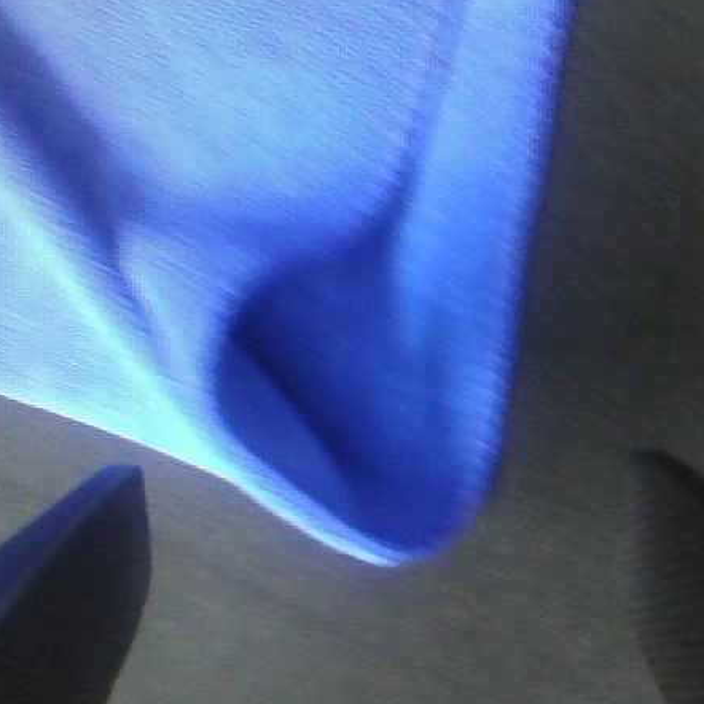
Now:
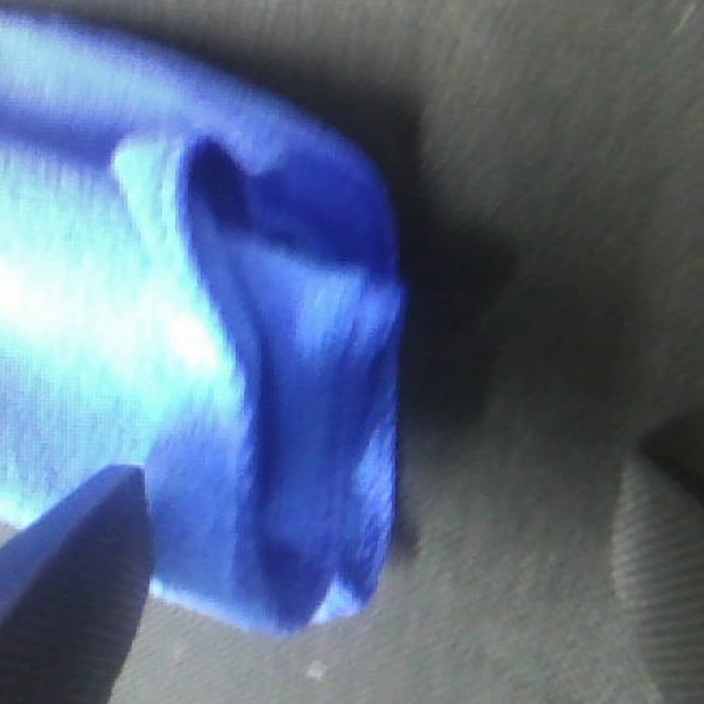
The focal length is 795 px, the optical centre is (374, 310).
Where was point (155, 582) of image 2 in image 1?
moved
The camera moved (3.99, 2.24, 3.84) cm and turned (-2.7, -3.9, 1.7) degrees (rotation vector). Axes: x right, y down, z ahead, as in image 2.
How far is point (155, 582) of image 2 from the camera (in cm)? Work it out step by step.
Same point in image 1: it moved, so can't triangulate
Depth by eye ≈ 12.5 cm
